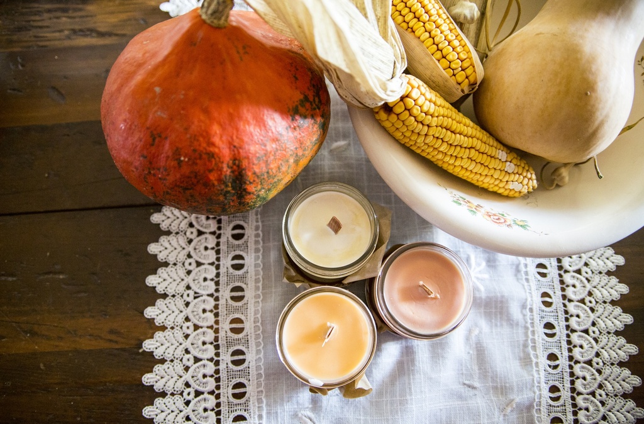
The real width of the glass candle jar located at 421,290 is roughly 73 millimeters.
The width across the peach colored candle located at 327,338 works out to 68 millimeters.
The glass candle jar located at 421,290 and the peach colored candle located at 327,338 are 81 millimeters apart.
